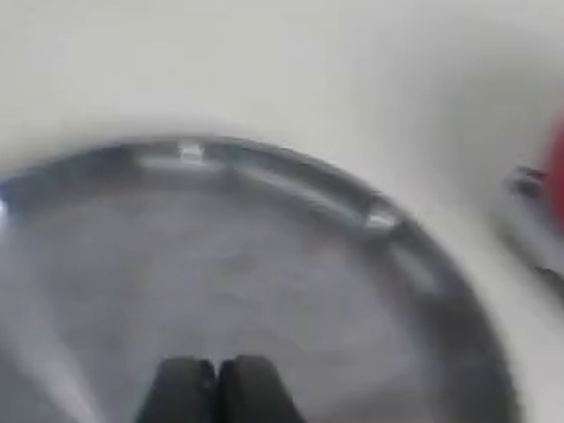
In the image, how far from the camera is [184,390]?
0.345 feet

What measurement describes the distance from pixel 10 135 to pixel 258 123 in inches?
4.16

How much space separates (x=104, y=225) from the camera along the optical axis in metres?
0.347

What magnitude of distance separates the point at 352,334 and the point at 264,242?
4.5 cm

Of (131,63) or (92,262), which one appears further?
(131,63)

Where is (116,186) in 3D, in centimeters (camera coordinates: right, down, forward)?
(-6.2, -0.9, 35.5)

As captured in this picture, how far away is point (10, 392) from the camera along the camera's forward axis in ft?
1.030

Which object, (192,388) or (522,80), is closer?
(192,388)

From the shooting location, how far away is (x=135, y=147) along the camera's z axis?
1.201 ft

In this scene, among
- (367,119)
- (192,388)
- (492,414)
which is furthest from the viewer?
(367,119)

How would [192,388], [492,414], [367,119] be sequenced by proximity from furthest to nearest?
[367,119]
[492,414]
[192,388]

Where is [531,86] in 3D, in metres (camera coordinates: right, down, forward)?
(0.100, -0.050, 0.393)

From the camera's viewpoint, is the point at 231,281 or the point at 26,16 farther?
the point at 26,16

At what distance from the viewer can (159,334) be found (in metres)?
0.327

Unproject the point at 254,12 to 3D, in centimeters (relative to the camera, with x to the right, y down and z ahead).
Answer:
(-1.2, -9.0, 42.9)

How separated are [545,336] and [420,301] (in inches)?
1.70

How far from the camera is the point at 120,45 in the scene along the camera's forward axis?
1.395 feet

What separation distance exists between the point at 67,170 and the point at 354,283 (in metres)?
0.115

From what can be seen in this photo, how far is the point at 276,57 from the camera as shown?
1.353 feet

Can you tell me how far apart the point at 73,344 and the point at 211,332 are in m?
0.047

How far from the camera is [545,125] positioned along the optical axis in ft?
1.254

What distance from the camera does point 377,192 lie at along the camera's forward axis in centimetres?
36.9

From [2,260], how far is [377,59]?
176mm
